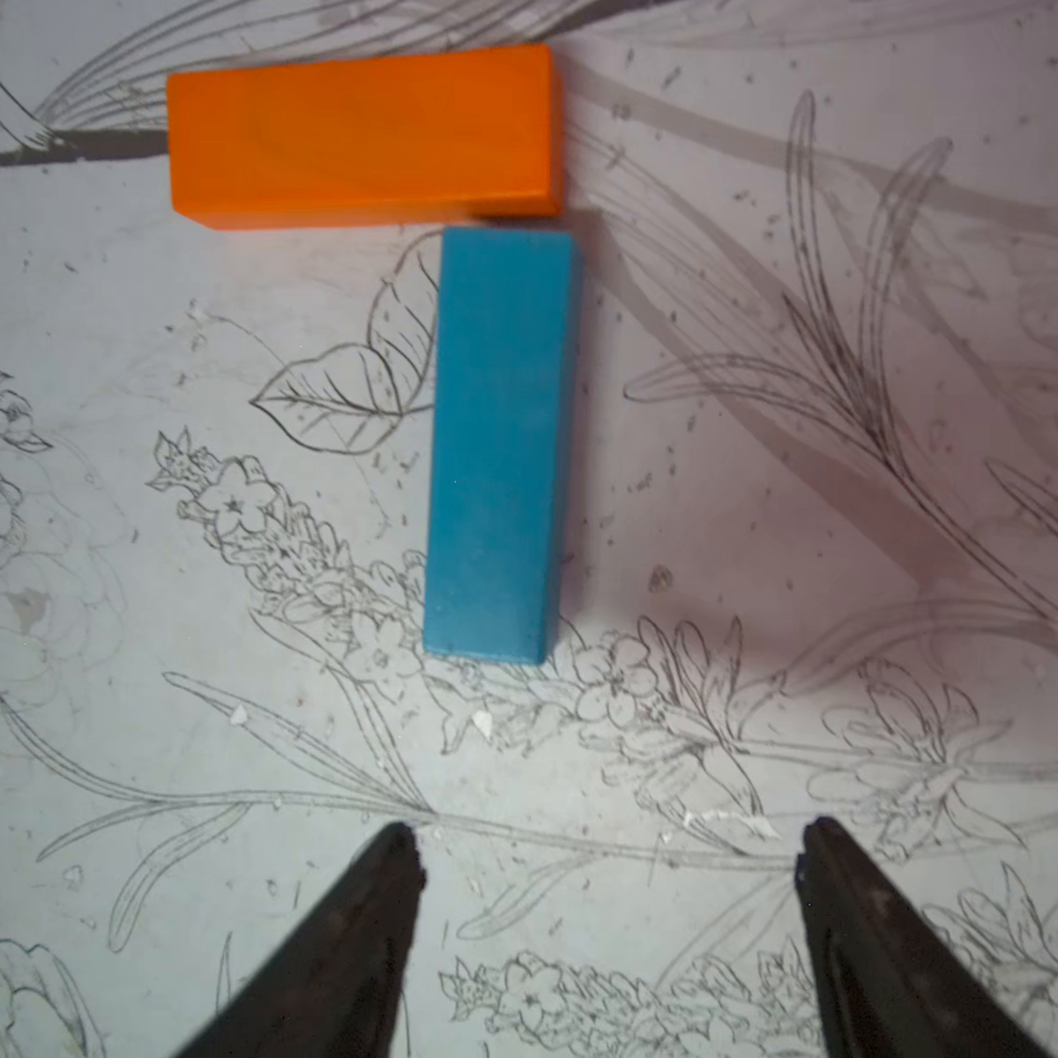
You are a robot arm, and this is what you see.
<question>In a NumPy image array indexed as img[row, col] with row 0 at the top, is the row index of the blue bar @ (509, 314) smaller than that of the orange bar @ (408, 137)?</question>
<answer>no</answer>
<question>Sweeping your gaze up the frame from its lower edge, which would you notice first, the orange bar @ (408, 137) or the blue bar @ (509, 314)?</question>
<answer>the blue bar</answer>
